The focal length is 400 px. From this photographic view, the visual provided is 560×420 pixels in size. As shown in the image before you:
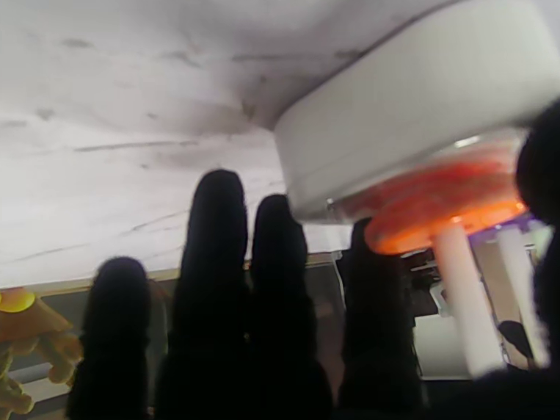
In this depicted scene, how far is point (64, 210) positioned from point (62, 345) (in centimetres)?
46.7

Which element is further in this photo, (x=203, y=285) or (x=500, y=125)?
(x=203, y=285)

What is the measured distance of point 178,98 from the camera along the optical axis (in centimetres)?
11.1

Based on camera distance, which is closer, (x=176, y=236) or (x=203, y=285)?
(x=203, y=285)

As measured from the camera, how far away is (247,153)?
0.15 metres

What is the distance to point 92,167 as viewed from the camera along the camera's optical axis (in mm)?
139

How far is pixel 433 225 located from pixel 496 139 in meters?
0.03

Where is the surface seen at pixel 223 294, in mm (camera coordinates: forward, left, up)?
(110, 15, -23)

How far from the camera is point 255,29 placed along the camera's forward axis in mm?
92

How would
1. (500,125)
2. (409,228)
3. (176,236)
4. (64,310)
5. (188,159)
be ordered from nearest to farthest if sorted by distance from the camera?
1. (500,125)
2. (409,228)
3. (188,159)
4. (176,236)
5. (64,310)

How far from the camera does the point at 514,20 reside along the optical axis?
9.0cm

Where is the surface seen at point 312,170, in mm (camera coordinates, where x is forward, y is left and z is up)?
(114, -9, 11)

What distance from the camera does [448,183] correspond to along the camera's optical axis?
0.10m

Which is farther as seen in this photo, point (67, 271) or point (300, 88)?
point (67, 271)

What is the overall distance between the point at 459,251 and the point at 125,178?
12.0 centimetres

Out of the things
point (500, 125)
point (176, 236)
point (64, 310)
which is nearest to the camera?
point (500, 125)

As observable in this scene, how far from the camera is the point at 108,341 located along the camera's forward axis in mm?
113

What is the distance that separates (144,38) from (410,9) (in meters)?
0.06

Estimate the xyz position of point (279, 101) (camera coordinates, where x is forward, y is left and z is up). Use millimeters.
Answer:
(122, 0, 32)

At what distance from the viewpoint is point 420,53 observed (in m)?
0.09

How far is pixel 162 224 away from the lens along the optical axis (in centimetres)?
21.4

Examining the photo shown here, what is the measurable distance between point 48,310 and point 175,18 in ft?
1.88

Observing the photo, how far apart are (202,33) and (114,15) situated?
1.8 centimetres
